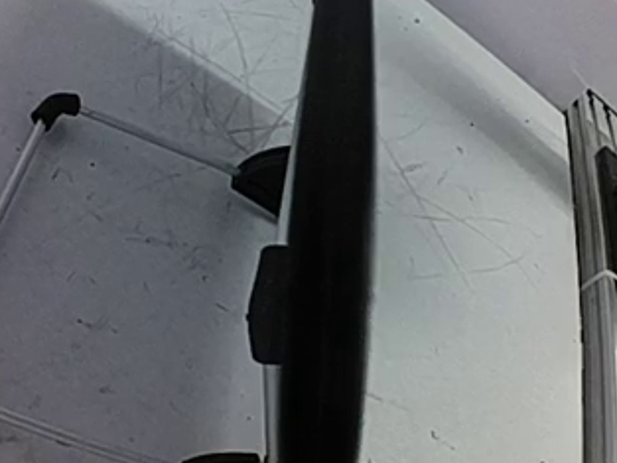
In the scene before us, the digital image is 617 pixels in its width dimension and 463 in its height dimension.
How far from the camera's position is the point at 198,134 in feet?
1.162

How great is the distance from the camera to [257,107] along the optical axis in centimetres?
39.6

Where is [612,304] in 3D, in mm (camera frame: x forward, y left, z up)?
(475, -230, -60)

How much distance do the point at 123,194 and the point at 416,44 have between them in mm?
370

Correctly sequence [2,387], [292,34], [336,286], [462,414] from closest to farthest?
[336,286]
[2,387]
[462,414]
[292,34]

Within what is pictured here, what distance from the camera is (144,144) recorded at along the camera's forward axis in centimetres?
32.7

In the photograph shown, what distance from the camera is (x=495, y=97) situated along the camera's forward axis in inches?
24.14

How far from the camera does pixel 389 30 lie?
0.573m

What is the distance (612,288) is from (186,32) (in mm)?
370

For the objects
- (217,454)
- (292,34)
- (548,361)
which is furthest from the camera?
(292,34)

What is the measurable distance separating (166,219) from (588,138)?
1.668 ft

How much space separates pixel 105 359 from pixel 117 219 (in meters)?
0.069

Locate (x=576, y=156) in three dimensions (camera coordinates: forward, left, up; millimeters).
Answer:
(642, -272, 72)

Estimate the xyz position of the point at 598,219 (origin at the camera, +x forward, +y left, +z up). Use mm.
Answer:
(551, -253, 6)

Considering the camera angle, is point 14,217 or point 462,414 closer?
point 14,217

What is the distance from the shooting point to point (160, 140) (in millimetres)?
334

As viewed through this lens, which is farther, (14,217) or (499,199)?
(499,199)

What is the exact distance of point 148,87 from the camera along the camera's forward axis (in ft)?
1.161

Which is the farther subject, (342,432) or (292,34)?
(292,34)

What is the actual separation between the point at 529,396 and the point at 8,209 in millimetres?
298

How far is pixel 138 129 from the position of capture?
331 millimetres

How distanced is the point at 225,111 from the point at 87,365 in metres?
0.184

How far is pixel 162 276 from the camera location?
0.947ft
